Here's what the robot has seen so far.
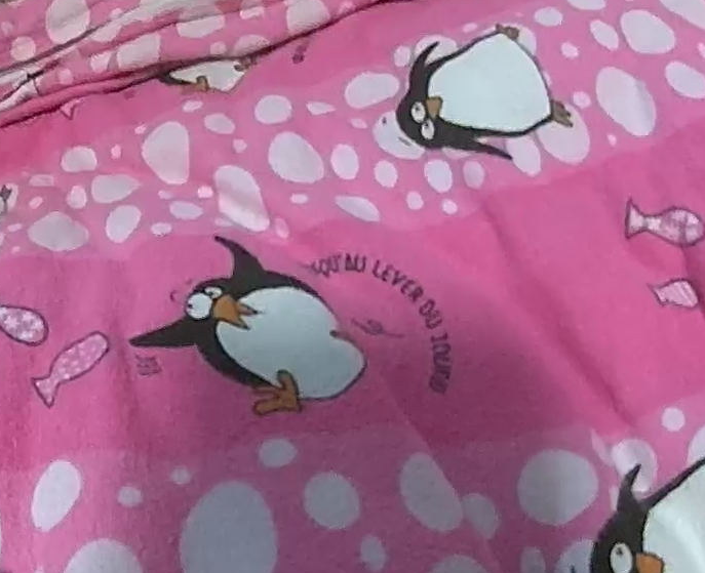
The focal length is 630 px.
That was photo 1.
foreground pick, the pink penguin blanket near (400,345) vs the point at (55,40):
The pink penguin blanket near (400,345).
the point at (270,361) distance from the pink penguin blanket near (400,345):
1.2 in.
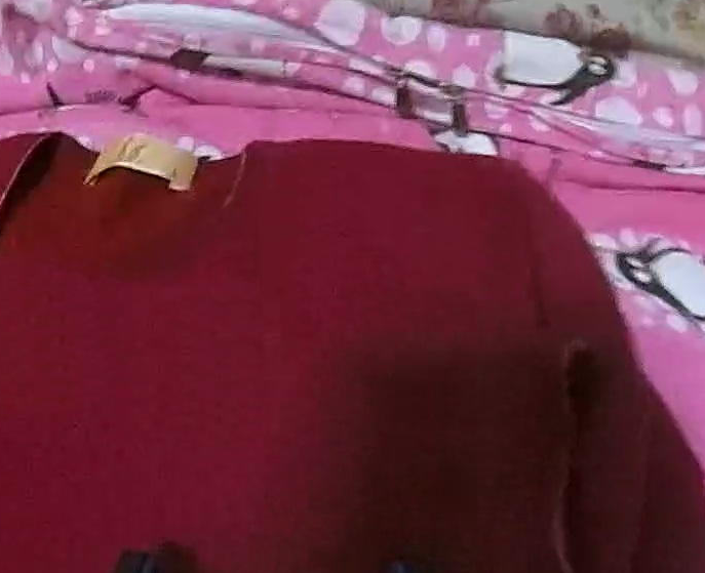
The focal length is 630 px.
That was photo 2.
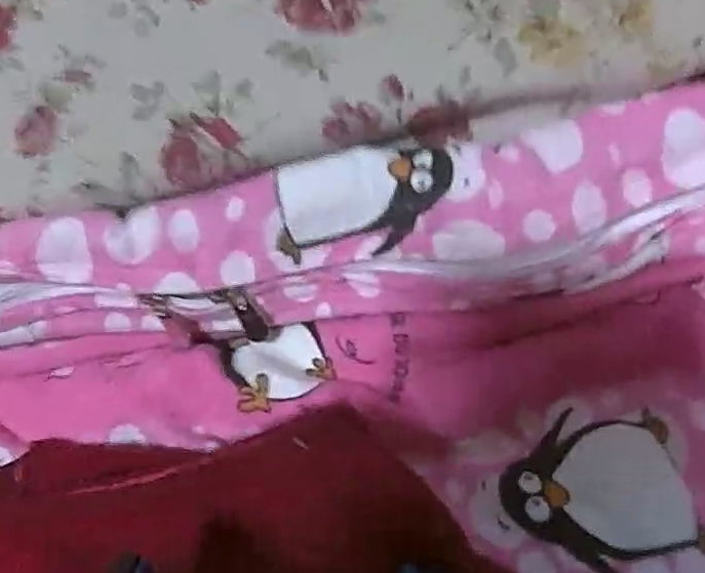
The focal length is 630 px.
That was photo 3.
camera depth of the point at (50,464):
6.6 in.
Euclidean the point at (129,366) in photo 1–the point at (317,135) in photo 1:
3.9 in.
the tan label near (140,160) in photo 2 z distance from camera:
9.1 in.
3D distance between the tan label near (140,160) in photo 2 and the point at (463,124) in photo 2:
5.1 in.
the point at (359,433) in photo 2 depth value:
5.2 in.
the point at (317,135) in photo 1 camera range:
7.6 in.
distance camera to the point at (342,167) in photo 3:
6.8 in.
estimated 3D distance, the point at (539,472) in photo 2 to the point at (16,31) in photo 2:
11.3 in.
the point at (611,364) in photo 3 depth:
6.4 in.
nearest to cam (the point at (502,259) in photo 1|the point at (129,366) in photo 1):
The point at (129,366) in photo 1.
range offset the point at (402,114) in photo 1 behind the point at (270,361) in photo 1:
2.4 in.
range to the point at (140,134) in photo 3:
7.0 in.
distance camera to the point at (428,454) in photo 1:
4.6 in.
